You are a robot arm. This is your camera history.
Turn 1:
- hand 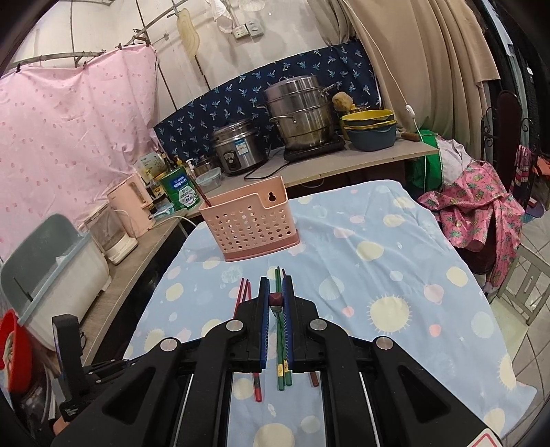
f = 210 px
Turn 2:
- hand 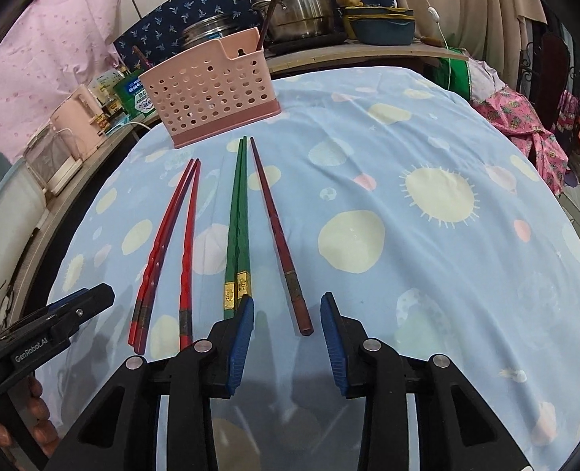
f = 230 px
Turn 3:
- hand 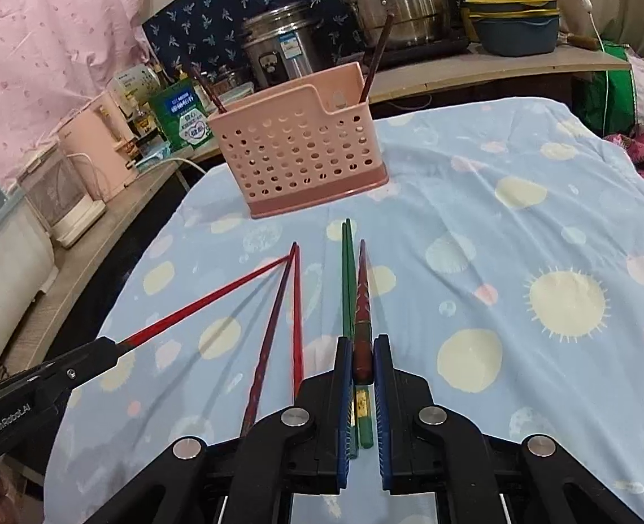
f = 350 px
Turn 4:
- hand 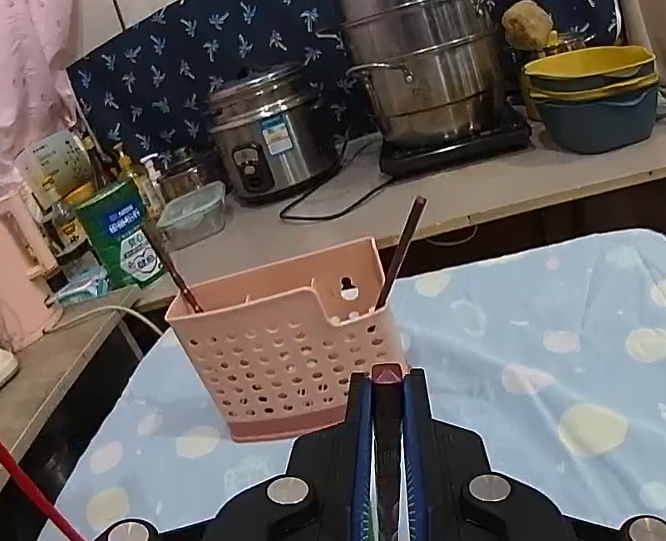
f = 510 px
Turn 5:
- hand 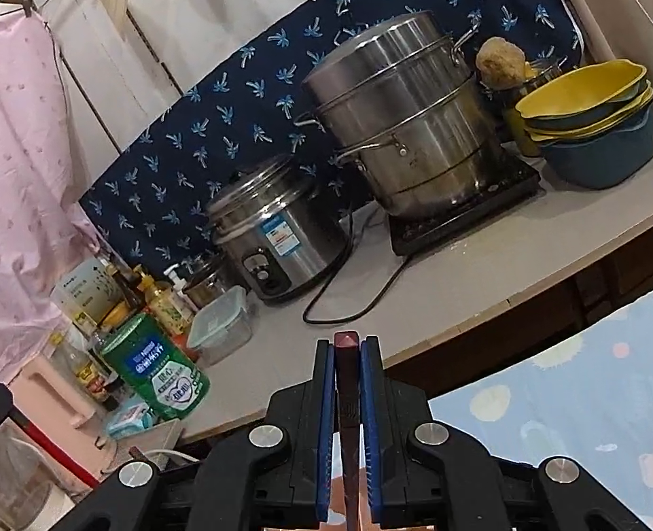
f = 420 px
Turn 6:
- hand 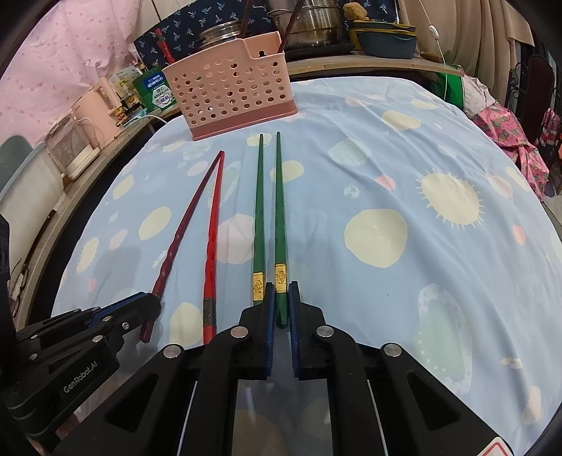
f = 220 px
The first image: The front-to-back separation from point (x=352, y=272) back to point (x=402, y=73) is 388 mm.
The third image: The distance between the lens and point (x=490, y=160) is 367 mm.
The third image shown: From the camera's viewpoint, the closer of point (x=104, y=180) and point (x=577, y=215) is point (x=577, y=215).
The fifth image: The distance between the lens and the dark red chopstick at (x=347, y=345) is 119 mm.
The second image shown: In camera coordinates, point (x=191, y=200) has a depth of 222 mm.
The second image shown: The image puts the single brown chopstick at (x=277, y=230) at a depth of 169 mm.
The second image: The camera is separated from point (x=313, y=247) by 155 mm.
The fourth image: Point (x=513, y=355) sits 450 mm from the camera.
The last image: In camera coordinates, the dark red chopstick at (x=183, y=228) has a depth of 190 mm.
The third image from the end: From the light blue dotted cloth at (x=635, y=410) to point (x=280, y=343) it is 289 mm.
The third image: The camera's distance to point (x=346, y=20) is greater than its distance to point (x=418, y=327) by 767 mm.
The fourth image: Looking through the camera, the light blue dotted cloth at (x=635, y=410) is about 336 mm away.
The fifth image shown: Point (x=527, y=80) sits 679 mm from the camera.
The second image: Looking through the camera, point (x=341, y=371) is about 69 mm away.
